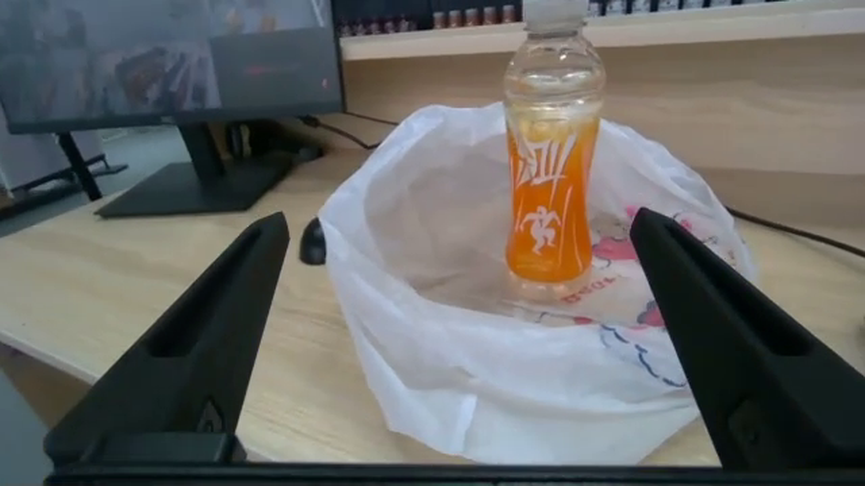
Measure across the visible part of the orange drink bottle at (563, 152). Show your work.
Real size ~ 5.8 cm
Opposite edges: (508, 152), (594, 152)
Size in the image = 594 - 508 = 86 px
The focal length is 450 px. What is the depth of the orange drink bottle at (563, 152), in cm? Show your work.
Depth = focal length * real size / size in the image = 450 * 5.8 / 86 = 30.3 cm
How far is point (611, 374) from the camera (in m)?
0.249
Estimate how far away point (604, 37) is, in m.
0.430
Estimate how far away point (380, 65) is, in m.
0.639
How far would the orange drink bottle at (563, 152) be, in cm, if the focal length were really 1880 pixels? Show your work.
Depth = focal length * real size / size in the image = 1880 * 5.8 / 86 = 126.8 cm
